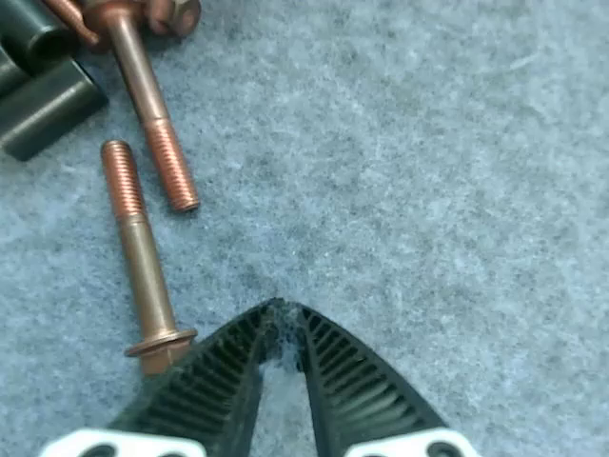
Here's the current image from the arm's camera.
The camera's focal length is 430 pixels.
Q1. Let me check the distance from the spot at (58, 305) to the separate bolt at (141, 254). Measure in centimetres.
A1. ~3.2 centimetres

Q2. What is the distance between the camera and the separate bolt at (141, 254)? Measure in centimetres.
A2. ~13.0 centimetres

Q3. Find the distance between the spot at (58, 305) and the camera. Measure in centimetres.
A3. ~13.3 centimetres

Q4. Report the depth value at the spot at (26, 188). Measure in centimetres.
A4. ~13.8 centimetres

Q5. How far is the spot at (462, 338) located from the spot at (150, 182)? Measure in centimetres.
A5. ~11.1 centimetres

